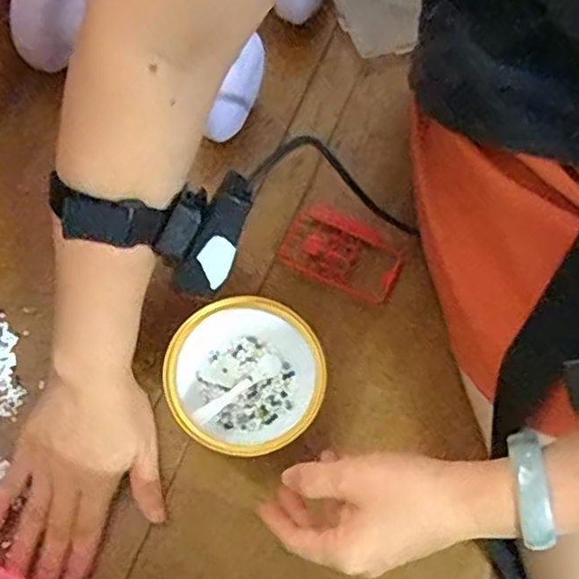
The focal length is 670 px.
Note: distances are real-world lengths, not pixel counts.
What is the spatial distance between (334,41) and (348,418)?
0.299 meters

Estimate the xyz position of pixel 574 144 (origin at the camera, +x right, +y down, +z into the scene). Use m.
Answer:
(0.146, -0.072, 0.371)

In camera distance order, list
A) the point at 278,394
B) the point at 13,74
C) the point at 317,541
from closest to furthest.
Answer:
the point at 317,541
the point at 278,394
the point at 13,74

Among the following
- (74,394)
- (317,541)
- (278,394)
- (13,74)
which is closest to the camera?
(317,541)

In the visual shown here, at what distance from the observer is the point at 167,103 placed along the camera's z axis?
328 millimetres

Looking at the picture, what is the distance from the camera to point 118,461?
0.415 metres

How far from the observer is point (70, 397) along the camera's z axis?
1.326 ft

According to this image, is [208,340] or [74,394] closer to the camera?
[74,394]

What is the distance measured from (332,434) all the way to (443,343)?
102 millimetres

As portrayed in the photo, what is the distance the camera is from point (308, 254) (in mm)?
497

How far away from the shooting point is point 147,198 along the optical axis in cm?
35.4

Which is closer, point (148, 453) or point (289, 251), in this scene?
point (148, 453)

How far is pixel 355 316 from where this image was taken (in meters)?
0.487

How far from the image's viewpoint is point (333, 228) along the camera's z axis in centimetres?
50.4

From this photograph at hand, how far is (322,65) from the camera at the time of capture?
0.556 meters

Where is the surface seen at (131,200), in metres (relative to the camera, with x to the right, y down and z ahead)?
(-0.083, -0.045, 0.350)

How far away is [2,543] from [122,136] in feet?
0.919

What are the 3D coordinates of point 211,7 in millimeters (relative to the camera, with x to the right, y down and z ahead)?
(-34, -118, 300)

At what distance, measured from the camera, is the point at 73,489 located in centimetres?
41.5

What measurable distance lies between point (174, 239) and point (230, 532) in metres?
0.205

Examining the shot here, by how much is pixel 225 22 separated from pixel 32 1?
0.763ft

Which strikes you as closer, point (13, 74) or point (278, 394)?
point (278, 394)

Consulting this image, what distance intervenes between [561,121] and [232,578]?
1.097 ft
